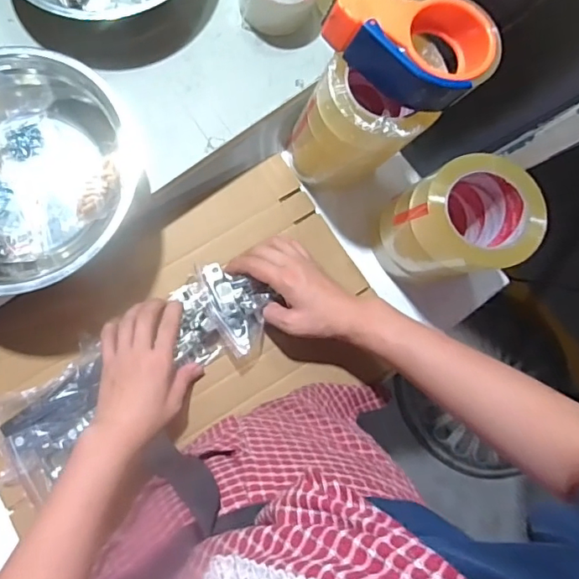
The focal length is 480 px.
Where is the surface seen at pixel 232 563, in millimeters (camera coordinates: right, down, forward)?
(-37, 150, 291)

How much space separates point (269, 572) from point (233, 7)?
1.835 feet

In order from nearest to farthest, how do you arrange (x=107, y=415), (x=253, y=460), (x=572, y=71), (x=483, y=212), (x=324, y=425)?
(x=253, y=460)
(x=107, y=415)
(x=324, y=425)
(x=483, y=212)
(x=572, y=71)

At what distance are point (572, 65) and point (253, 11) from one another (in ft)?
1.507

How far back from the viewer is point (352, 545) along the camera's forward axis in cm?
26.5

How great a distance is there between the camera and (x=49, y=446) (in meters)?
0.519

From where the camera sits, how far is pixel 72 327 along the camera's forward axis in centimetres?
54.0

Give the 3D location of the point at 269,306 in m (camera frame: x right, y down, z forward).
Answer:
(-0.028, 0.016, 0.564)

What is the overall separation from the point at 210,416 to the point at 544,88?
67.4cm

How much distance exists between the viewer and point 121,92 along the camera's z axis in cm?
49.9

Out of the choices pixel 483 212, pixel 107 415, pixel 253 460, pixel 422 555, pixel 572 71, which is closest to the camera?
pixel 422 555

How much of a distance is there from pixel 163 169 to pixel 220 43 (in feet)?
0.572

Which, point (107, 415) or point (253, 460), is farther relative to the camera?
point (107, 415)

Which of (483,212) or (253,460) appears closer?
(253,460)

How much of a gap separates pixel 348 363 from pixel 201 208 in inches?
10.15

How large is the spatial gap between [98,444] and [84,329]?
5.96 inches

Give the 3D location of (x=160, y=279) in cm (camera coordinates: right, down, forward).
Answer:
(-16.1, -1.4, 57.2)

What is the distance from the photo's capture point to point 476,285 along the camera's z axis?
0.703 m

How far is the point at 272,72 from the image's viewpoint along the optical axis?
545 mm

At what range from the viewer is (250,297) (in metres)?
0.572

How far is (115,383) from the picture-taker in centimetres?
48.7

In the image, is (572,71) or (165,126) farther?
(572,71)

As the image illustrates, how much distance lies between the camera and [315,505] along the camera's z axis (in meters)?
0.311
